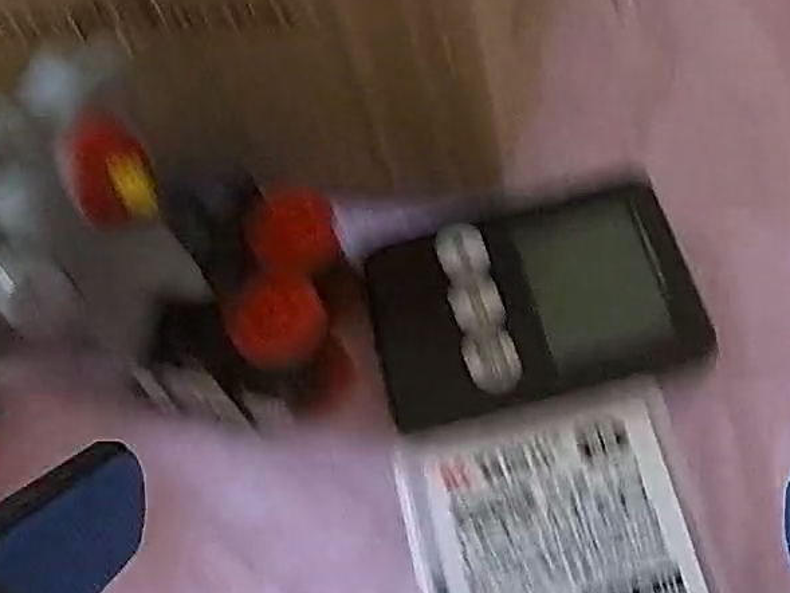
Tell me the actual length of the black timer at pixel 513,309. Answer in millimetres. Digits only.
68
